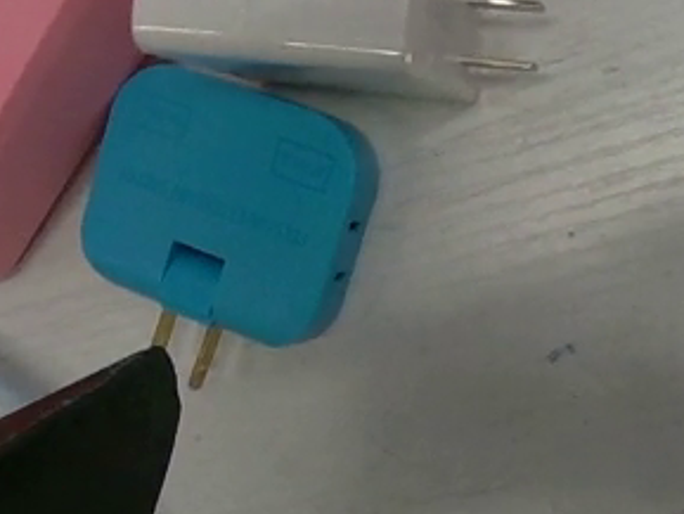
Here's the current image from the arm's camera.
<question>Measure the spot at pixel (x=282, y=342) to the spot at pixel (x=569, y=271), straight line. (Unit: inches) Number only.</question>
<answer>2.7</answer>
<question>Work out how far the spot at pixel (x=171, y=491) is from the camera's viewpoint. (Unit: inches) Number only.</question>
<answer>9.8</answer>
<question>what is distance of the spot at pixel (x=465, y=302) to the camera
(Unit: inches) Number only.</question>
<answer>8.6</answer>
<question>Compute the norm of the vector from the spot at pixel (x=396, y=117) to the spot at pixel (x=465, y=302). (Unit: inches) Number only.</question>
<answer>1.8</answer>
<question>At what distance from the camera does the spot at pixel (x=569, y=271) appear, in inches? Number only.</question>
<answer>8.2</answer>
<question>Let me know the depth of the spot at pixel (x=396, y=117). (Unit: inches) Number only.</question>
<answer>8.7</answer>
